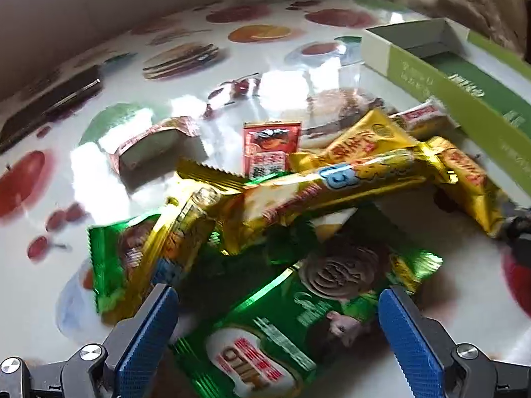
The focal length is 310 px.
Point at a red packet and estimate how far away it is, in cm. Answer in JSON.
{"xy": [271, 143], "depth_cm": 18.8}
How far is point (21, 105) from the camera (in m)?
0.323
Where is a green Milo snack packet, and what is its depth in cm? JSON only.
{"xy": [248, 363], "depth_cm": 11.8}
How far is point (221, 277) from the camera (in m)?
0.152
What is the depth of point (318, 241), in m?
0.153
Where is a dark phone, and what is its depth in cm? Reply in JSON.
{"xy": [72, 91], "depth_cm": 29.2}
